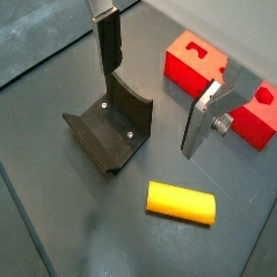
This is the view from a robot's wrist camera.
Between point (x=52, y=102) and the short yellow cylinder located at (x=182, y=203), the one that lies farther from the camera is point (x=52, y=102).
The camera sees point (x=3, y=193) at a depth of 279 millimetres.
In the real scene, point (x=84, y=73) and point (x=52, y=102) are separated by 87 millimetres, point to point.
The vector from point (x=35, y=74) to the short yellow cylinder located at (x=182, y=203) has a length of 382 millimetres.
